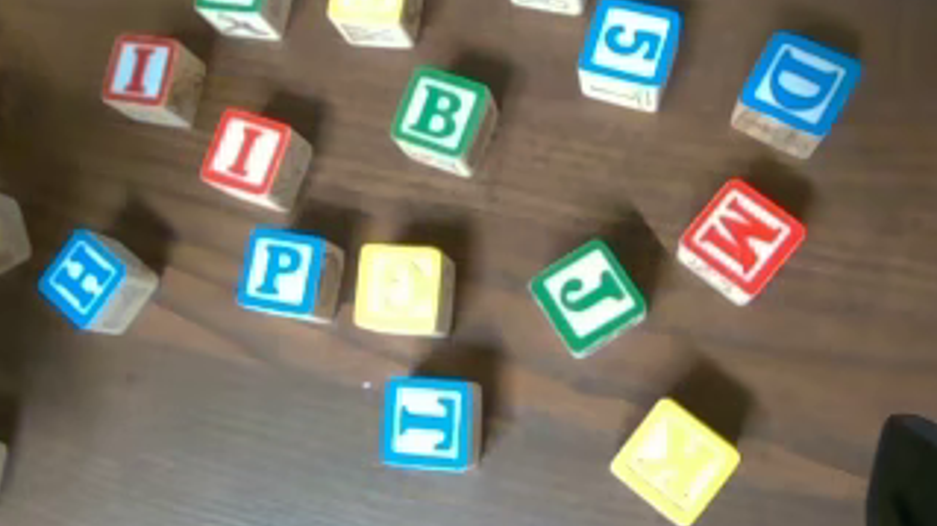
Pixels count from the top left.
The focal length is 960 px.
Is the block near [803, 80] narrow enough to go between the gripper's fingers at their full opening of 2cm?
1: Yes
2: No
2
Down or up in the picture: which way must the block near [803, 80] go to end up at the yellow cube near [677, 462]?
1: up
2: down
2
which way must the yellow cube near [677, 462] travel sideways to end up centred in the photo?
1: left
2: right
1
